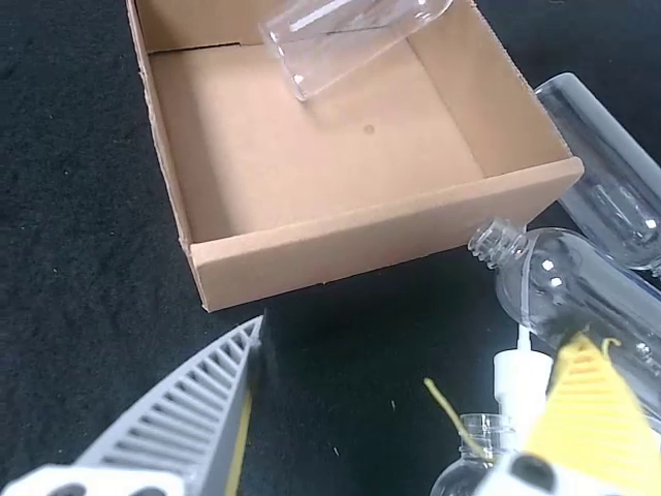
The depth of the surface at (207, 271) is 0.15 m.
Seen from the camera, the surface at (209, 172) lies at a depth of 0.23 m.
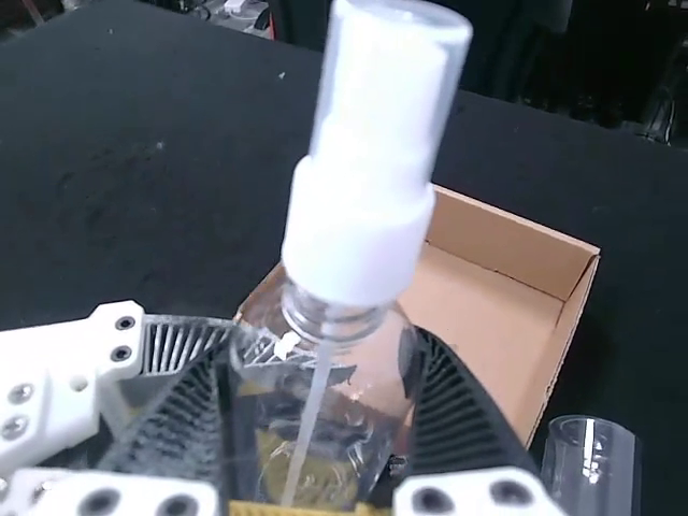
The depth of the surface at (201, 223) is 0.35 m.
Seen from the camera, the surface at (301, 373) lies at a depth of 0.10 m.
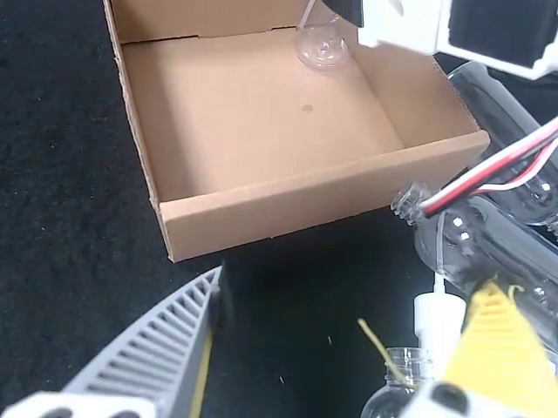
The depth of the surface at (394, 343) is 0.19 m.
Seen from the camera, the surface at (294, 188) lies at a depth of 0.16 m.
